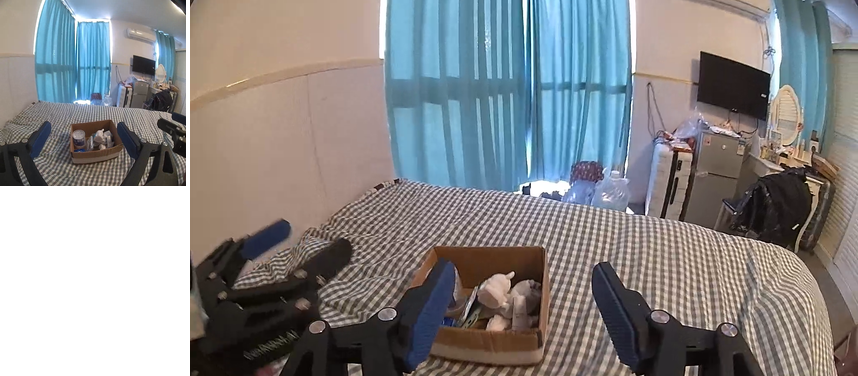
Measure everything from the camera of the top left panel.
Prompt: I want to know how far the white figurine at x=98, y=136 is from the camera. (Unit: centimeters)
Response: around 36.4cm

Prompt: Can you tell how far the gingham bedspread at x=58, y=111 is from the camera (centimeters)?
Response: around 67.1cm

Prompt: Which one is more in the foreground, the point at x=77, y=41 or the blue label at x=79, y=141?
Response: the blue label at x=79, y=141

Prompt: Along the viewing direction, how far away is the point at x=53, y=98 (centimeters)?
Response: around 121.0cm

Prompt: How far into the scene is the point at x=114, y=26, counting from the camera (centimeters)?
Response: around 188.4cm

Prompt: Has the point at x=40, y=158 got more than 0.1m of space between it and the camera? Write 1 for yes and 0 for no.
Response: 1

